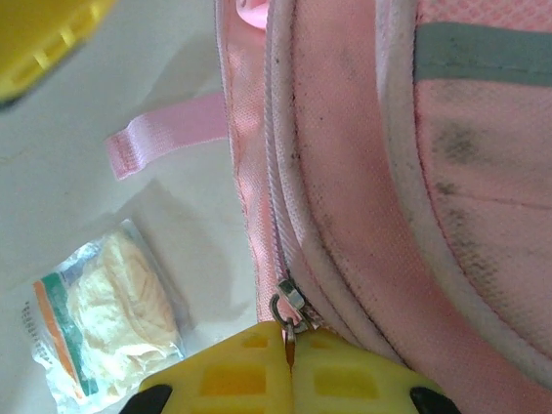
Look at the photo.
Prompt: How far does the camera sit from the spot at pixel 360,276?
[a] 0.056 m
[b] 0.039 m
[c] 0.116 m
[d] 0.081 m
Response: [d] 0.081 m

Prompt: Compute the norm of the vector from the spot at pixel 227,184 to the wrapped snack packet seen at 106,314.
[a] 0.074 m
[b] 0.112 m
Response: [b] 0.112 m

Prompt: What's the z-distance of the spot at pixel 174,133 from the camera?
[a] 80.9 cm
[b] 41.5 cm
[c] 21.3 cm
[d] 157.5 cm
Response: [c] 21.3 cm

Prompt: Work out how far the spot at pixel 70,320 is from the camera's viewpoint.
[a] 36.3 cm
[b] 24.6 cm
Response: [b] 24.6 cm

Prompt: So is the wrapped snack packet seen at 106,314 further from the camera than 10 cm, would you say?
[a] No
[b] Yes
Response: [b] Yes

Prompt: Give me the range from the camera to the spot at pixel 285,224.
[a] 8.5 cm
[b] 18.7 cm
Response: [a] 8.5 cm

